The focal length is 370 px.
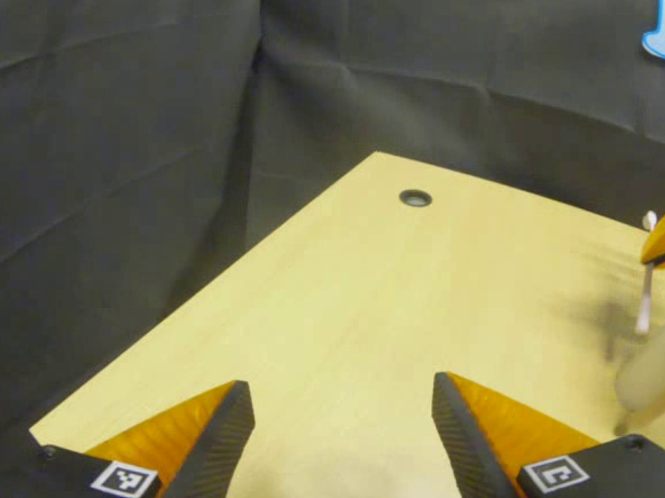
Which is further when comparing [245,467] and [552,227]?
[552,227]

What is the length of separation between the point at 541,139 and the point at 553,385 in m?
0.559

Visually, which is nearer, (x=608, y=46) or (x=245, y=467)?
(x=245, y=467)

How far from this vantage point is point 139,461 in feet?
0.261

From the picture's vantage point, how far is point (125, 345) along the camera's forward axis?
789mm

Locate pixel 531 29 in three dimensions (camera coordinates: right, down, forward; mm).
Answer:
(386, -479, 503)

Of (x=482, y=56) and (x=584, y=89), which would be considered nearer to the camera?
(x=584, y=89)

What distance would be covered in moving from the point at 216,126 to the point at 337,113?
11.93 inches

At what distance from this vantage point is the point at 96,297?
2.256 ft

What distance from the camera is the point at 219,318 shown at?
15.30 inches

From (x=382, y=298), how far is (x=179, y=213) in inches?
24.01

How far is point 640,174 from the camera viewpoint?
522 mm

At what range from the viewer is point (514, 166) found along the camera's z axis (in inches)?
27.14

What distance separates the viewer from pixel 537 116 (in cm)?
60.1

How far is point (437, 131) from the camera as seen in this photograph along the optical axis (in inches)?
29.10

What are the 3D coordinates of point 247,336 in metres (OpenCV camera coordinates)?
(-0.091, 0.106, 0.370)

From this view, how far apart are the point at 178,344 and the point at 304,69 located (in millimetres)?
784
